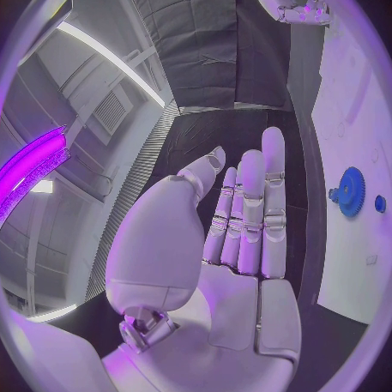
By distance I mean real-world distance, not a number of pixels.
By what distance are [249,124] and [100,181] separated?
1968 mm

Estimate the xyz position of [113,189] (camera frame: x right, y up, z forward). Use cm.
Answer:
(-114.6, 7.7, 136.2)

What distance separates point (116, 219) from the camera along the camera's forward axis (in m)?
1.230

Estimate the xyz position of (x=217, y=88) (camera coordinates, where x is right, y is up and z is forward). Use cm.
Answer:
(19.3, 78.9, 87.6)

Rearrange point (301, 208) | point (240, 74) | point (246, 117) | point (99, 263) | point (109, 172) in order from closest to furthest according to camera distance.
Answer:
point (301, 208) < point (240, 74) < point (246, 117) < point (99, 263) < point (109, 172)

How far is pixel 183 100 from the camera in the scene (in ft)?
3.649

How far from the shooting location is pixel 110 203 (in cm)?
132.5

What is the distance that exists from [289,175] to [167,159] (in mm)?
1051

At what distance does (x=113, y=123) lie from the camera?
1378 mm

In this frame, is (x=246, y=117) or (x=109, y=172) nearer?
(x=246, y=117)

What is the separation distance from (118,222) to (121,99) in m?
1.457

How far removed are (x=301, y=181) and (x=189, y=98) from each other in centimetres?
119.7

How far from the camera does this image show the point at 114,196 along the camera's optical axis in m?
1.347

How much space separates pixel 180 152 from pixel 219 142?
371mm

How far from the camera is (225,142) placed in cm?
91.1

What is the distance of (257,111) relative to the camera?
0.879m

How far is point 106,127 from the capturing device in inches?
51.11

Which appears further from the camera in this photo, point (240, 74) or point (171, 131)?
point (171, 131)

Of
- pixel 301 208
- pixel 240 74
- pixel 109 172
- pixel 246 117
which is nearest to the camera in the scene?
pixel 301 208

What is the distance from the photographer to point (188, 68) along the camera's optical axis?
2.650 ft

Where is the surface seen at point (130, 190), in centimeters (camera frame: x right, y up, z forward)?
(-81.1, 5.1, 129.5)

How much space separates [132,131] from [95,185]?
0.869 metres

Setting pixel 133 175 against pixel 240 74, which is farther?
pixel 133 175
